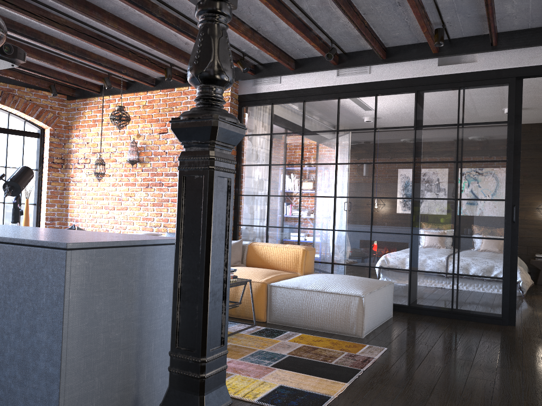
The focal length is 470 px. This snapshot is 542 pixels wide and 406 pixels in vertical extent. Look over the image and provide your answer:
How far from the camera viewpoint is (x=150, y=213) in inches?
248

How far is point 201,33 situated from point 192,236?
0.69m

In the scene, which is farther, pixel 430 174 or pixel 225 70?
pixel 430 174

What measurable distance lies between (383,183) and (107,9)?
10.4 ft

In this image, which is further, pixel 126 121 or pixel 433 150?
pixel 126 121

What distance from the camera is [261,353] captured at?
10.4 ft

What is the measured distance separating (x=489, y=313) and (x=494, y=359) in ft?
4.33

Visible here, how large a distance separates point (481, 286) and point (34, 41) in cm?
505

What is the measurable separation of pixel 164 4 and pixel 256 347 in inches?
115

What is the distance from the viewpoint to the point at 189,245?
1.58 meters

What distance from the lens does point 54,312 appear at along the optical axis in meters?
1.46

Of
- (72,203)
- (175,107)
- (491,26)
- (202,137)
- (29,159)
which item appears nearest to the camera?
(202,137)

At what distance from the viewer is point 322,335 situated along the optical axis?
149 inches

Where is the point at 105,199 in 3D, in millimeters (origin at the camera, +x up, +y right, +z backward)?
(100, -2358, -6690)

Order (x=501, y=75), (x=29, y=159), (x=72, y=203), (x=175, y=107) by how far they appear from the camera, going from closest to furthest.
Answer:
(x=501, y=75) < (x=175, y=107) < (x=72, y=203) < (x=29, y=159)

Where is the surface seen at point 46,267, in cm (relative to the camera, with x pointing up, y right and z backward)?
(-19, -71, -148)

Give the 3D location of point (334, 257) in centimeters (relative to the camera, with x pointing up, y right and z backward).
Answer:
(-57, 71, -527)

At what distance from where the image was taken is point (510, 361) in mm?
3268

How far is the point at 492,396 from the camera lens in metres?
2.61

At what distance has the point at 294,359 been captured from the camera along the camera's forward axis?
308cm

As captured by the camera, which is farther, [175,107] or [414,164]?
[175,107]

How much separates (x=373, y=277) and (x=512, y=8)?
9.24 ft

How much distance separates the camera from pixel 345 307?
3.80 metres
